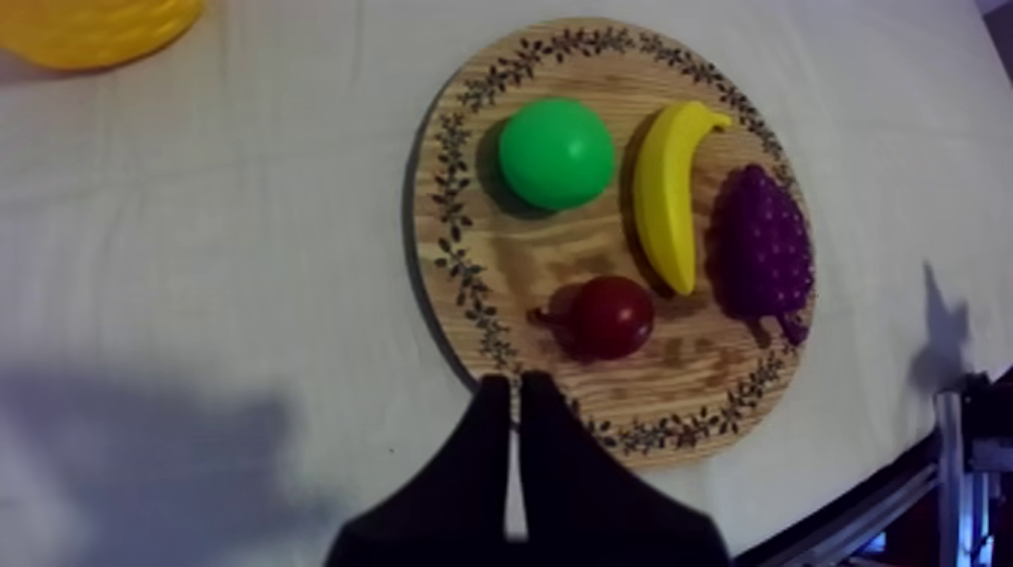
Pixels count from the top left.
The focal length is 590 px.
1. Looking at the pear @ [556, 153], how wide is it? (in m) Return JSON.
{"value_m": 0.070}
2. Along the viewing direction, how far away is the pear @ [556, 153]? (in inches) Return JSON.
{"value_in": 13.1}
